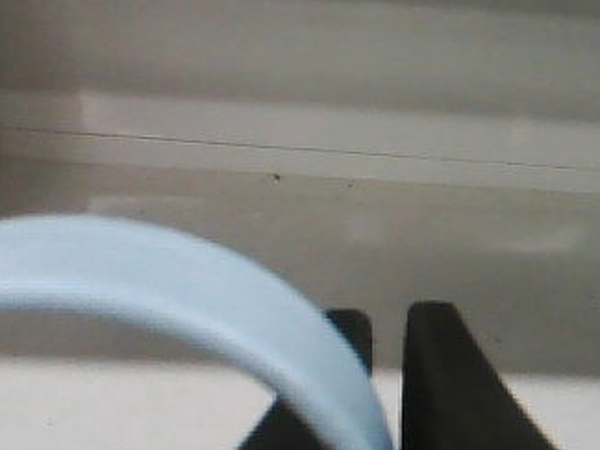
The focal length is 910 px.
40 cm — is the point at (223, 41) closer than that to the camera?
No.

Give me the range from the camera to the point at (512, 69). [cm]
58.7 cm.

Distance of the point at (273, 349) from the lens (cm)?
9.2 cm.

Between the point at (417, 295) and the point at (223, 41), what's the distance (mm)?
214 mm.

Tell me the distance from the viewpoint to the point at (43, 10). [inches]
23.1 in.

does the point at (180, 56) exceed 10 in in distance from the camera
Yes.

